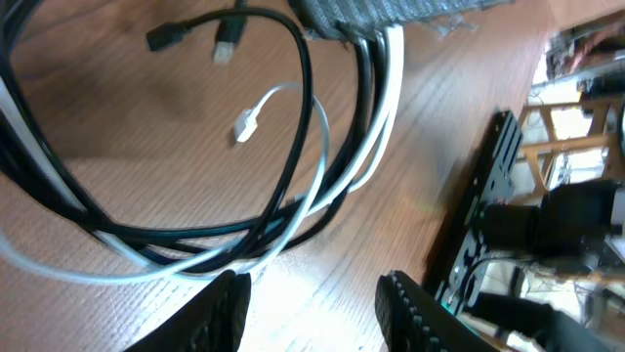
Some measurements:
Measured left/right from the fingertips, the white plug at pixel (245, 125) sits 5.5 cm to the left.
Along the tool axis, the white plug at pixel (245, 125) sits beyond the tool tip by 17.7 cm.
